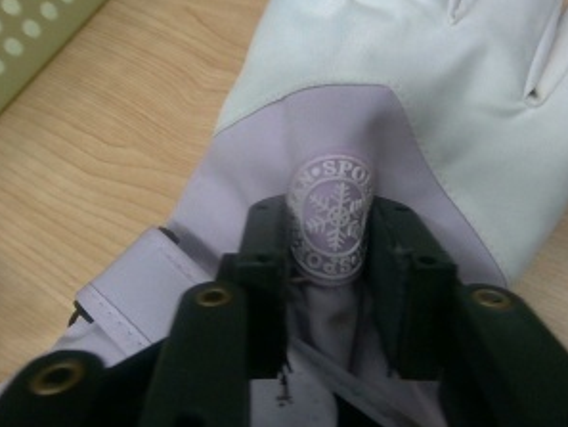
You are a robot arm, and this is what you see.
Judging from the image, the round embossed lilac badge is about 2.9 cm long.
The distance between the lens and the round embossed lilac badge is 9.1 cm.
A gripper closing on the round embossed lilac badge needs an opening of about 1.6 cm.
The actual distance between the glove at pixel (448,90) and the round embossed lilac badge at pixel (329,196) is close to 4.0 cm.
Along the camera's viewing axis, the glove at pixel (448,90) is 10.0 cm out.
